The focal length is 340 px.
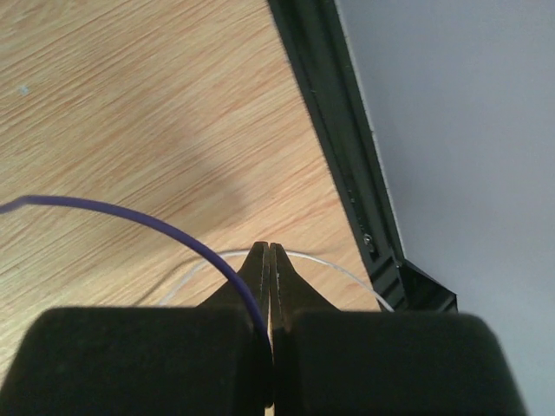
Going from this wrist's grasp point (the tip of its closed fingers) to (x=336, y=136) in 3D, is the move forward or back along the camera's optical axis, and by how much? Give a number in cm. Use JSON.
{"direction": "forward", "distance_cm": 6.9}

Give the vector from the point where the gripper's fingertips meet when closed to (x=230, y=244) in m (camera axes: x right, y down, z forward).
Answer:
(-0.018, -0.001, 0.019)

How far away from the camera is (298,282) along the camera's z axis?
96 millimetres

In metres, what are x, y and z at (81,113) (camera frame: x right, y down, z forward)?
(-0.068, -0.033, 0.116)

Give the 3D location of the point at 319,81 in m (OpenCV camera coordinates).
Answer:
(0.023, -0.074, 0.197)

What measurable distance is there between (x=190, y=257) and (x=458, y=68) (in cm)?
16.8

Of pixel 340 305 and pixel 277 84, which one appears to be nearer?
pixel 277 84

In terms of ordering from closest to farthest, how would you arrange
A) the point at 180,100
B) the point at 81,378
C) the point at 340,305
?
the point at 81,378 → the point at 180,100 → the point at 340,305

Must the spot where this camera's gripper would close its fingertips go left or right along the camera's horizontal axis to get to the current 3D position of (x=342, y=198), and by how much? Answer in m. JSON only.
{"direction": "right", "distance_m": 0.047}

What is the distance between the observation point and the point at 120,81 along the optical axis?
11.9 cm

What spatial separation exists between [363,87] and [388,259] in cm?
13.8

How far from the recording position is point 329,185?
0.190 metres

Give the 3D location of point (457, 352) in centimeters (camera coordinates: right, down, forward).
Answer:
(1.6, 1.3, 3.0)

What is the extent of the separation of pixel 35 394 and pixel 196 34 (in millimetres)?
128

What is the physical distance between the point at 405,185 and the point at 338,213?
0.104m

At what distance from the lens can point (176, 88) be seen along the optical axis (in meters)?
0.130

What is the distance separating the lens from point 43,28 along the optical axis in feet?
0.338

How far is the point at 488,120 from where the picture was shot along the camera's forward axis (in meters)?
0.183

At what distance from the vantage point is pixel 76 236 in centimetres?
12.8

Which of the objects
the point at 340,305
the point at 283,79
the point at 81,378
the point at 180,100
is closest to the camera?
the point at 81,378

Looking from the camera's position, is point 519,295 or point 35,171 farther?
point 519,295

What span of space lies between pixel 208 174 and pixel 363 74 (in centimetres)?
14.6

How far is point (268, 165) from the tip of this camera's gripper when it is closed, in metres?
0.042

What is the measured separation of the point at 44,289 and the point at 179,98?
90mm

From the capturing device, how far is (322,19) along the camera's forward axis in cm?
19.4

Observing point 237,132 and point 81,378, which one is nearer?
point 81,378

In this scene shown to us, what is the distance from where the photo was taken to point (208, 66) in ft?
0.437
